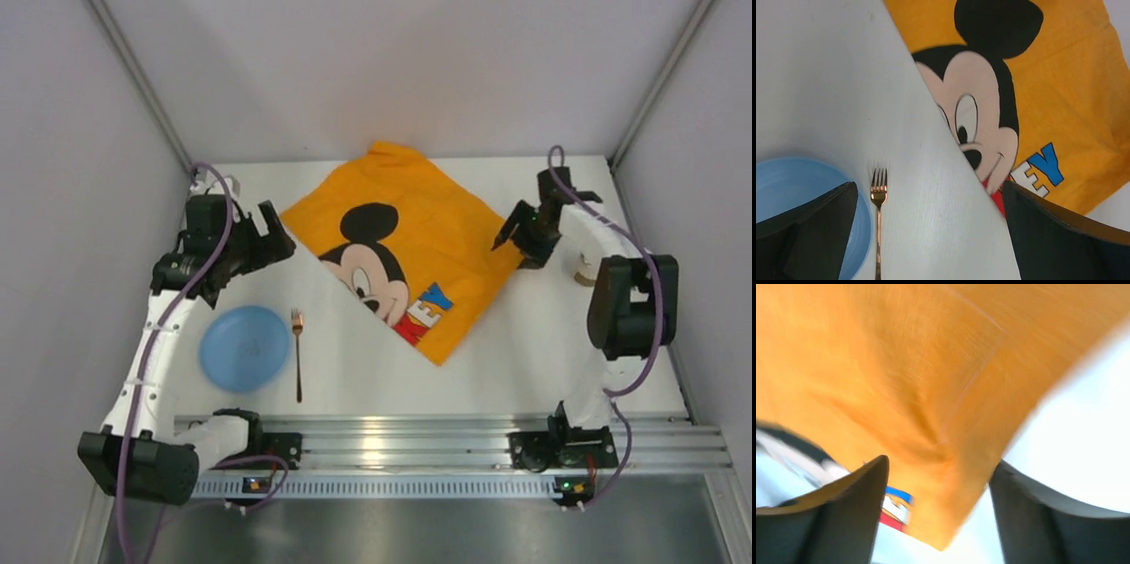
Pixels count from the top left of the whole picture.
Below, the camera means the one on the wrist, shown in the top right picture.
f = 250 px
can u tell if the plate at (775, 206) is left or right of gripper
Pretty sure it's left.

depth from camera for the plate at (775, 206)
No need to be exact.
About 0.33 m from the camera.

